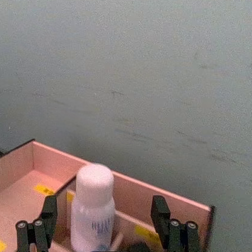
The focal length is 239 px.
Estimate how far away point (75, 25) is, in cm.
36.4
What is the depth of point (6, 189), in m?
0.356
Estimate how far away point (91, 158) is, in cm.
44.1
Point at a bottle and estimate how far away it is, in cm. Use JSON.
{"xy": [94, 209], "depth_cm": 22.2}
